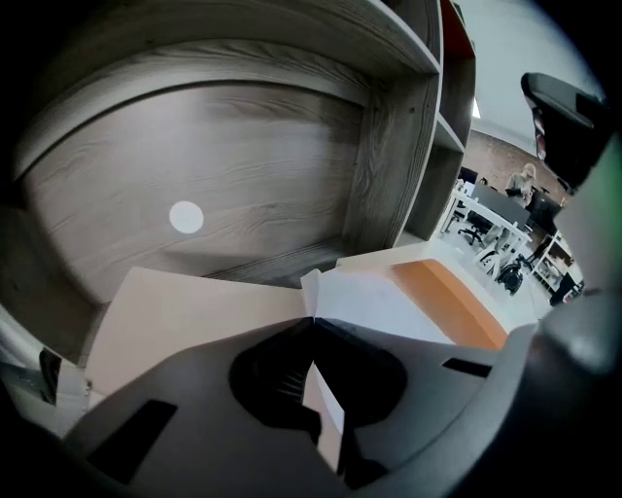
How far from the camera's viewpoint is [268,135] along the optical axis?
0.582 ft

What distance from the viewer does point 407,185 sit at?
0.182 meters

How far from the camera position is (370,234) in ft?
0.879

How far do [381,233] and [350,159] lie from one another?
0.507ft

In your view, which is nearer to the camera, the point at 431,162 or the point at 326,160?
the point at 326,160

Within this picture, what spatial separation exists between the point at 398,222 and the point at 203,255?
343mm

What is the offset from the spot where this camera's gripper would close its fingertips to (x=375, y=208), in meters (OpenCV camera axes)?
(0.104, -0.124, 0.132)

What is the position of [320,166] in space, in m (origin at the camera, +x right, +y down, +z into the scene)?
(0.014, -0.145, 0.240)

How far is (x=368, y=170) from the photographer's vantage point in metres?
0.228

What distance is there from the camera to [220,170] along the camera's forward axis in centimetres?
17.6

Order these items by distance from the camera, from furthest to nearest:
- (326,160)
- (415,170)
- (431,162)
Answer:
1. (431,162)
2. (326,160)
3. (415,170)

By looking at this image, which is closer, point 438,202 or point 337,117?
point 337,117

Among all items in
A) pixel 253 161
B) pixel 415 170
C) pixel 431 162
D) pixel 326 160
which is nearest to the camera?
pixel 415 170

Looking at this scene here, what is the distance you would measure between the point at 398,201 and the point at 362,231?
0.312ft

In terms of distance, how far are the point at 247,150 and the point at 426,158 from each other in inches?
9.75

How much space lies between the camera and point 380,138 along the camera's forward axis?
19.0 centimetres

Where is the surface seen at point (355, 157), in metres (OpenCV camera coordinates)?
(0.083, -0.178, 0.252)

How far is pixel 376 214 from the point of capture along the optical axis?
244 millimetres

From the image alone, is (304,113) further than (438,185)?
No

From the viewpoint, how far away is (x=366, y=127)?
0.201m

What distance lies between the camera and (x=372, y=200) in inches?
9.54

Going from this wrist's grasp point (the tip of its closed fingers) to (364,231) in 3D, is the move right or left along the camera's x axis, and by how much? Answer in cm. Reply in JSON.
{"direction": "right", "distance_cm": 9.6}

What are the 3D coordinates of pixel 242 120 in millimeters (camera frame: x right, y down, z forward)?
(-93, -172, 148)

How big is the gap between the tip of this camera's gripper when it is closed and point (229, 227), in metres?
0.213

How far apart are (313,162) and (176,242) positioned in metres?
0.273
